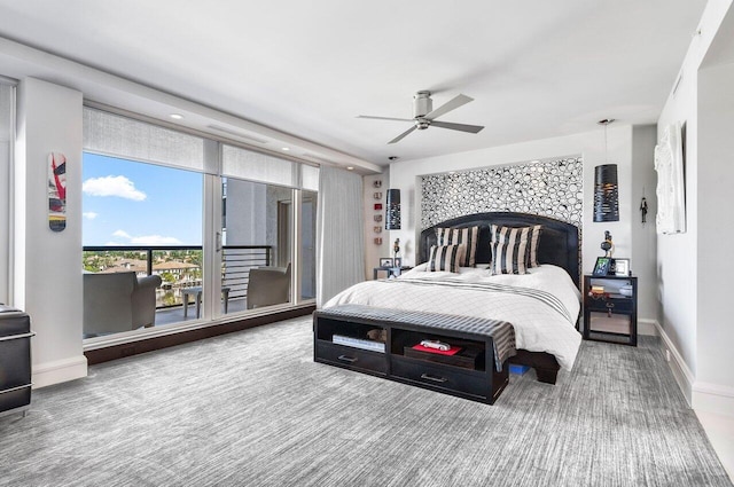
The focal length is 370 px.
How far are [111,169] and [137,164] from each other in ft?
0.77

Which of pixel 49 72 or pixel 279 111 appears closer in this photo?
pixel 49 72

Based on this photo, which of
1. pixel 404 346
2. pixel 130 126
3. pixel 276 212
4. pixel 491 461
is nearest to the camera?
pixel 491 461

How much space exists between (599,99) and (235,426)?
3.95 m

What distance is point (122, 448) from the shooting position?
1902 mm

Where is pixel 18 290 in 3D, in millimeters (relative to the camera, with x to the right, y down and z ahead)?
(-2595, 351, 2775)

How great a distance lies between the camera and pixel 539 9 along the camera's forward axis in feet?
6.97

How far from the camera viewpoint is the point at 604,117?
3883mm

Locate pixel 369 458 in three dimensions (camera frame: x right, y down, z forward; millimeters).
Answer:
(14, 1046, 1807)

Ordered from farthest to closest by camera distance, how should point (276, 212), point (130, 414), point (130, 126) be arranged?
point (276, 212) > point (130, 126) > point (130, 414)

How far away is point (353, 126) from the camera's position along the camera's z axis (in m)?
4.25

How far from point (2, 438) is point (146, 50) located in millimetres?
2512

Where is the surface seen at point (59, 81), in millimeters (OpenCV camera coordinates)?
(-2349, -1233, 2840)

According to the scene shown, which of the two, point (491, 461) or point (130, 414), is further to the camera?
point (130, 414)

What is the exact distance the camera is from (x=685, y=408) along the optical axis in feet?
7.55

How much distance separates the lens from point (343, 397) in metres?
2.54

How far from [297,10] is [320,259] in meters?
3.73

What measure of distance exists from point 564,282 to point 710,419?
1785 mm

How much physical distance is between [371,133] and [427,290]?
2169mm

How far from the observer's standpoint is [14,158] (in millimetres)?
2850

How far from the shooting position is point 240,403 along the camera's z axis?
7.97 ft

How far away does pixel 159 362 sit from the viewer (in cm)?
329

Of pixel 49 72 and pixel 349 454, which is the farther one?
pixel 49 72
